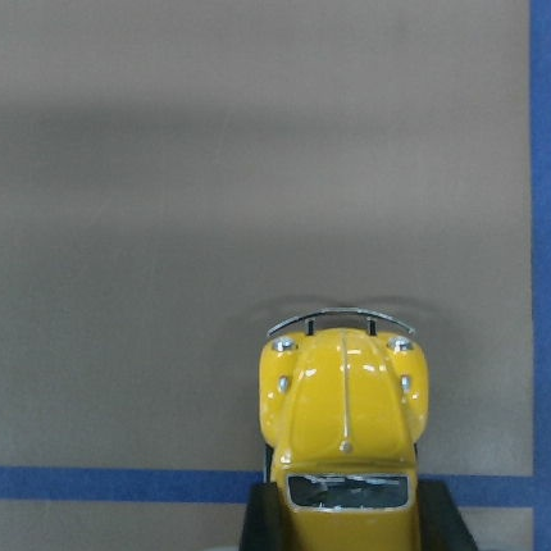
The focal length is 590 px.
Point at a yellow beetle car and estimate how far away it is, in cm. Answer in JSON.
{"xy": [342, 390], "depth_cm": 15.2}
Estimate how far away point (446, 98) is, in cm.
20.5
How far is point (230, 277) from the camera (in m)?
0.195
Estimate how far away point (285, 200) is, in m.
0.198
